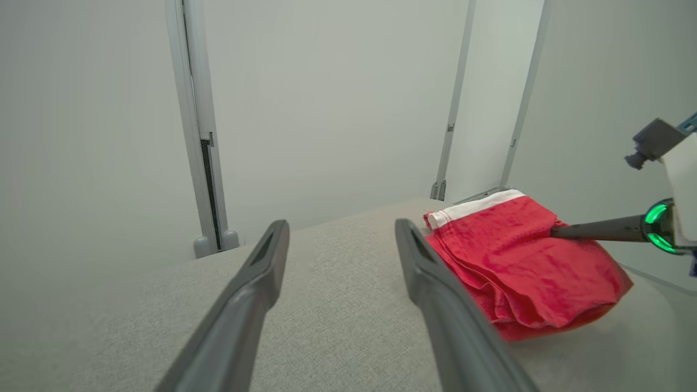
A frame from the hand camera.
the spot at (173,210) observed depth - 0.65 m
the spot at (161,282) observed depth - 0.34 m
the spot at (607,376) observed depth - 0.24 m
the spot at (534,298) observed depth - 0.24 m
